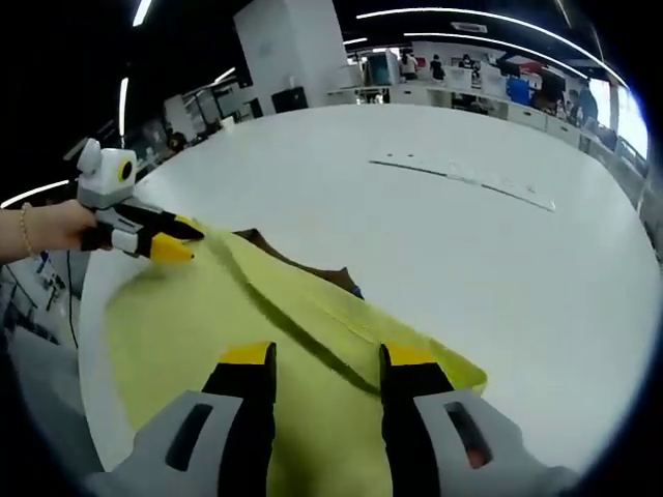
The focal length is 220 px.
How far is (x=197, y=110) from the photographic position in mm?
5210

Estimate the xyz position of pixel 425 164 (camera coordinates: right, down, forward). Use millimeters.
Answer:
(146, -126, 285)

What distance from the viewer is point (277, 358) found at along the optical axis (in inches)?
4.93

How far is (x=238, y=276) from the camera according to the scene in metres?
0.186

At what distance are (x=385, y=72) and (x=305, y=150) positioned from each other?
1995 millimetres

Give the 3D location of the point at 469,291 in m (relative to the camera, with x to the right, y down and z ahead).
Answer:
(0.106, 0.032, 0.136)

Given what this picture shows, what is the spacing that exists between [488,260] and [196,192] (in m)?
0.522

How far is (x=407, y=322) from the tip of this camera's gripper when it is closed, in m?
0.043

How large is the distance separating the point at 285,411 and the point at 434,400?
8.8cm

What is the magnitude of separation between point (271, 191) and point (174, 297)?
0.671 feet

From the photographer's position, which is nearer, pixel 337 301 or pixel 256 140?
pixel 337 301

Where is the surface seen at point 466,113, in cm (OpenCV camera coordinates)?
(48.1, -46.8, 53.3)

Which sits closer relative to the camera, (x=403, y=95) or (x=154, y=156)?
(x=403, y=95)

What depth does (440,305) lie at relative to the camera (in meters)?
0.136

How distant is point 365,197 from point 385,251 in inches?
3.59

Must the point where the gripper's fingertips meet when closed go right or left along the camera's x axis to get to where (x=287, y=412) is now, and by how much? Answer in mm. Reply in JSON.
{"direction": "left", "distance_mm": 34}

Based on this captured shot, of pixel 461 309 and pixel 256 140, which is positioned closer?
pixel 461 309

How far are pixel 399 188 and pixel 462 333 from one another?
185 millimetres

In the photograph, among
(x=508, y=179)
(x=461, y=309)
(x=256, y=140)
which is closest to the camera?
(x=461, y=309)

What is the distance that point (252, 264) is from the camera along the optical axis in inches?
7.52

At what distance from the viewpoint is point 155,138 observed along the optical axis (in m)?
4.098

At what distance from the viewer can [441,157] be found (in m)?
0.295

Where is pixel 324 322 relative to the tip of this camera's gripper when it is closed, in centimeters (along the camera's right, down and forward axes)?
(-1.3, -0.7, 1.1)

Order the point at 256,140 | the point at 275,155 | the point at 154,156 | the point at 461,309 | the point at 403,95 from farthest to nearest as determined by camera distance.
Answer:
the point at 154,156, the point at 403,95, the point at 256,140, the point at 275,155, the point at 461,309

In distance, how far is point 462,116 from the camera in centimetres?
49.5

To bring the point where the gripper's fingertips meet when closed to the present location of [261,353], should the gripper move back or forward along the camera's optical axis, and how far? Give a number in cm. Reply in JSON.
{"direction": "back", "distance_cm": 3.6}

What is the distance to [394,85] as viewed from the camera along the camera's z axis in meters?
1.604
